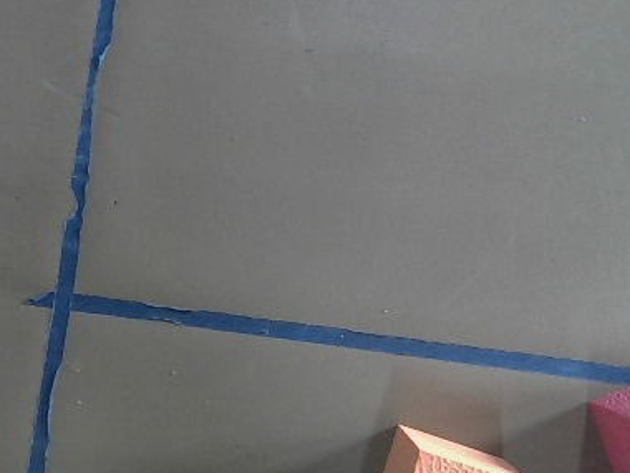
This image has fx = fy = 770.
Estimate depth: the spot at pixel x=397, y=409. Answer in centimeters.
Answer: It's 41.9 centimeters away.
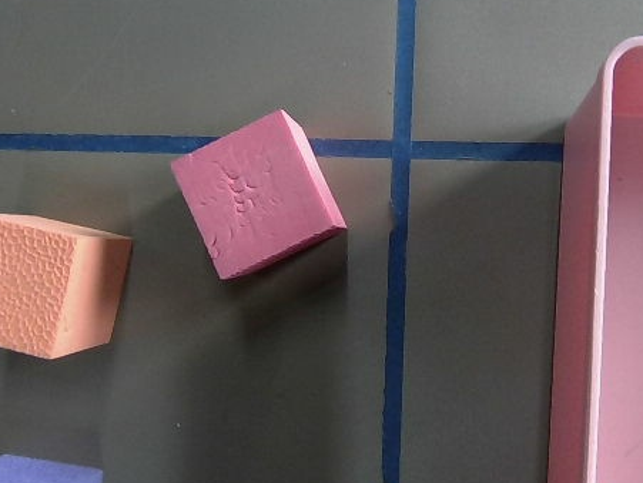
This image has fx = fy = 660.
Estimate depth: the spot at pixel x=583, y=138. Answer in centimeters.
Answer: It's 28.7 centimeters away.
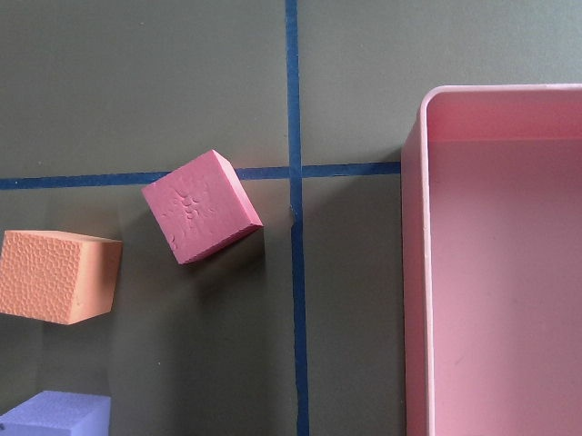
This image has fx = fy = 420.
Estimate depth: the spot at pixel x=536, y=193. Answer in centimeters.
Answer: It's 33.7 centimeters away.
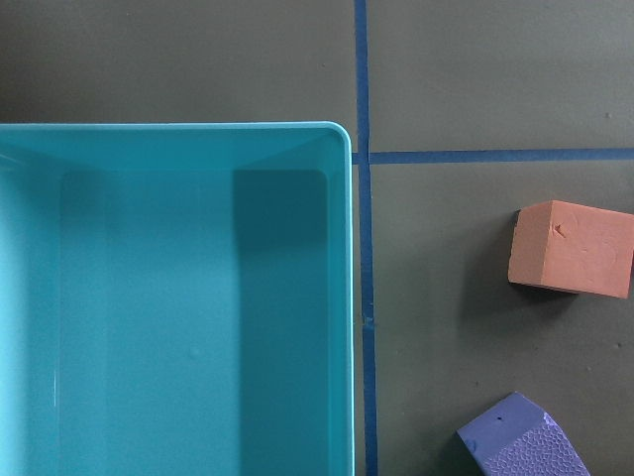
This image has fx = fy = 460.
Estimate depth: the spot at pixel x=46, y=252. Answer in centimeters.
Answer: It's 36.0 centimeters away.
